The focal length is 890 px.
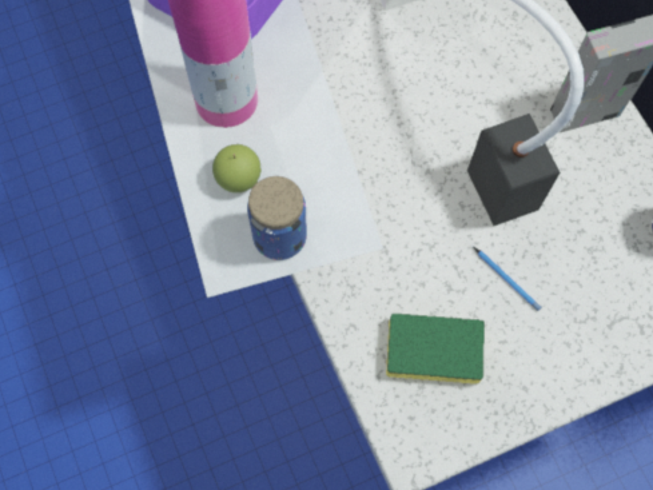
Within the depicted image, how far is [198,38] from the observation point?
1.025 meters

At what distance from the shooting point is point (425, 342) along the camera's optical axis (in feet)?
3.550

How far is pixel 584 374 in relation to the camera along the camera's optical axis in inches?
43.23

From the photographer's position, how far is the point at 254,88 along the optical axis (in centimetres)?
118.6

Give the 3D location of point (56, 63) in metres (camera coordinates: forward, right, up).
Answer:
(1.972, -0.599, 0.403)

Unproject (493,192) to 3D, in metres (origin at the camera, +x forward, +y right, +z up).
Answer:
(1.124, 0.208, 0.065)

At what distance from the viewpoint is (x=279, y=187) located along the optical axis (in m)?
1.060

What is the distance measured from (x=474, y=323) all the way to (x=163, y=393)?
2.659 feet

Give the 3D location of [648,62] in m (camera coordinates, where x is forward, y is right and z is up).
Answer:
(1.098, 0.388, 0.221)

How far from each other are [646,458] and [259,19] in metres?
1.072

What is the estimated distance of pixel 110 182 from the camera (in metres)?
1.867

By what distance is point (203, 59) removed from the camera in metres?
1.065

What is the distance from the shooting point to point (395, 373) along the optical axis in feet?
3.517

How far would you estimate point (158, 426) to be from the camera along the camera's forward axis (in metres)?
1.681

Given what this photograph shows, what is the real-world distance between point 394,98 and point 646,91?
0.517 metres

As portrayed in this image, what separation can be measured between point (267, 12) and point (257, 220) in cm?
36.9
